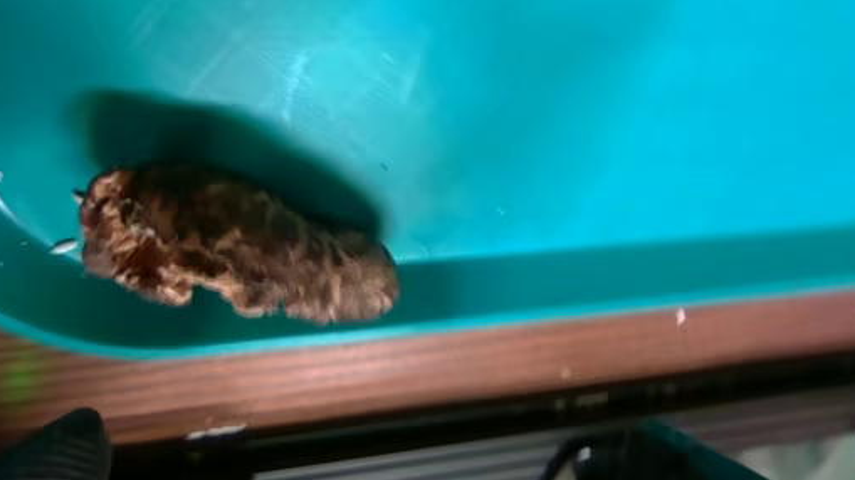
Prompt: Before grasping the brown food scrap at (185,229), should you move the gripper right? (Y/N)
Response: N

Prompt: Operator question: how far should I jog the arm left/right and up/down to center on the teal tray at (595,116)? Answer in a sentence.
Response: Before approaching the teal tray, the arm must first move 2.1 in to the right and 1.7 in up.

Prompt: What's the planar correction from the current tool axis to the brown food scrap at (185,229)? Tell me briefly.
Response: Shift 1.3 in to the left and 1.2 in up.

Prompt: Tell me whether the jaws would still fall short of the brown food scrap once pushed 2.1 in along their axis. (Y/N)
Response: N

